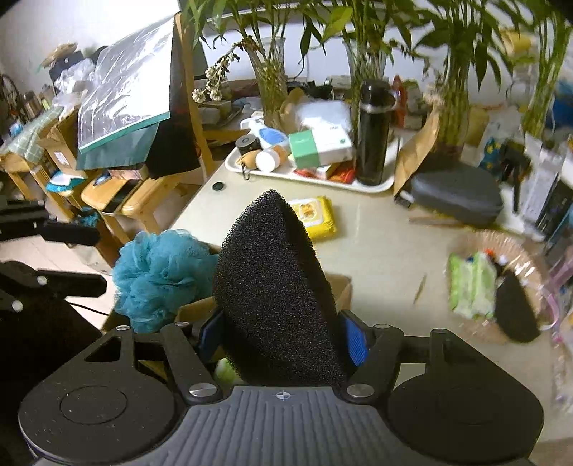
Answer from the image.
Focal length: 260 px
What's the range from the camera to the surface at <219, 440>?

4.1cm.

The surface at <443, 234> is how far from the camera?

I'd estimate 48.3cm.

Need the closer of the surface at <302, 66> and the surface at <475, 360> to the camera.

Should be the surface at <475, 360>.

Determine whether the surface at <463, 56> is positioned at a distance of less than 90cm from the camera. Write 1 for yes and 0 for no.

1

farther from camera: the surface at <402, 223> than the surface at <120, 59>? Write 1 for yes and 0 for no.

0

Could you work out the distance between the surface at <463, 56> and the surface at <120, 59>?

It comes to 108.4cm.

